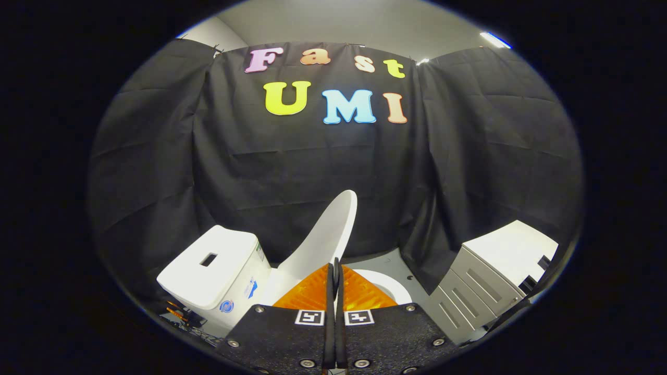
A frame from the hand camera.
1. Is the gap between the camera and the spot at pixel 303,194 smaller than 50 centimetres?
No.
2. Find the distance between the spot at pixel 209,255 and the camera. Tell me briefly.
About 34.0 centimetres from the camera.
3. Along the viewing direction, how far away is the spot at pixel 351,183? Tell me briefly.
About 114.1 centimetres from the camera.
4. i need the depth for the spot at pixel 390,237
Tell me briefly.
Maybe 131.4 centimetres.
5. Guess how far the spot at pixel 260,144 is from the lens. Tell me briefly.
96.4 centimetres from the camera.
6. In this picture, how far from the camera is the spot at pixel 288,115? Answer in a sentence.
I'd say 97.7 centimetres.
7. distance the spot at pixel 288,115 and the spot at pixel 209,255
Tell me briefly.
Best guess: 101.5 centimetres.
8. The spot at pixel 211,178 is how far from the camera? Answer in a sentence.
Its depth is about 86.7 centimetres.
